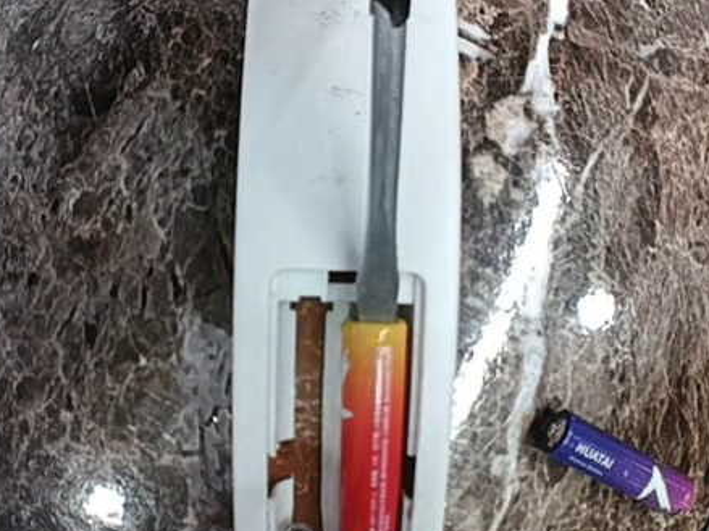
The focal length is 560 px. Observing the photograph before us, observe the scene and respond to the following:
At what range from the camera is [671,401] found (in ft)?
0.381

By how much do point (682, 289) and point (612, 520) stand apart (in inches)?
2.26

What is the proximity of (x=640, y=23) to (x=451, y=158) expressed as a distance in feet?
0.286

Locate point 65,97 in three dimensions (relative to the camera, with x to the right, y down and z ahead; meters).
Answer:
(-0.062, -0.037, 0.105)

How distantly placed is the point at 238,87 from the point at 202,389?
0.203 feet

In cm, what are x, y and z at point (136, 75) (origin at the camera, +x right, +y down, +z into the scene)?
(-4.6, -4.1, 10.8)

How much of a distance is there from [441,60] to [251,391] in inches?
2.45

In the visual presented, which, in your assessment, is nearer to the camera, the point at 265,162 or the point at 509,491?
the point at 265,162

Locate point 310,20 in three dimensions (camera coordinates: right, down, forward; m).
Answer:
(-0.007, -0.041, 0.086)

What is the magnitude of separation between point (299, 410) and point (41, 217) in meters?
0.067

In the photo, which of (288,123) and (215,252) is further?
(215,252)

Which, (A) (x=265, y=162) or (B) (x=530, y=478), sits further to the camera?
(B) (x=530, y=478)

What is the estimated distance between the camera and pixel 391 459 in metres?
0.085

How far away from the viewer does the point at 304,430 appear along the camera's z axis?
3.49 inches

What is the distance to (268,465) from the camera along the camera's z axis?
0.085m

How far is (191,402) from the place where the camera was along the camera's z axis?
0.103m

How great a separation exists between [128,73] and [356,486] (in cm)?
9.4

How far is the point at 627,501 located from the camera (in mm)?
112

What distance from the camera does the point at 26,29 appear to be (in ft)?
0.345

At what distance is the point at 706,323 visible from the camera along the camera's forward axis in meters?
0.120

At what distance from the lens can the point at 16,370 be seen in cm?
9.8
